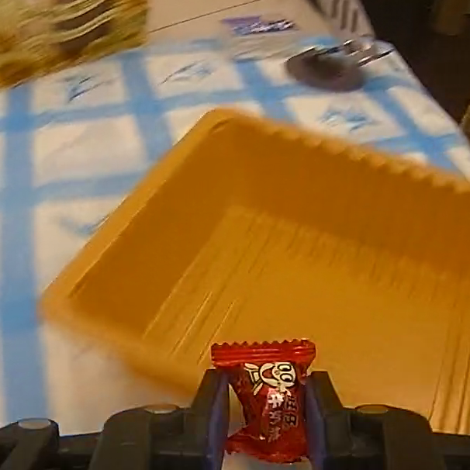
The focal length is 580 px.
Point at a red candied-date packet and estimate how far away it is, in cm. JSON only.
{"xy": [264, 373], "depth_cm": 14.8}
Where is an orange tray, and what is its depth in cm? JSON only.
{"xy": [260, 229], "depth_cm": 40.6}
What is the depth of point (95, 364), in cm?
31.3
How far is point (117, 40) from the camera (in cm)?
58.2
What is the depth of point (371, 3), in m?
1.005
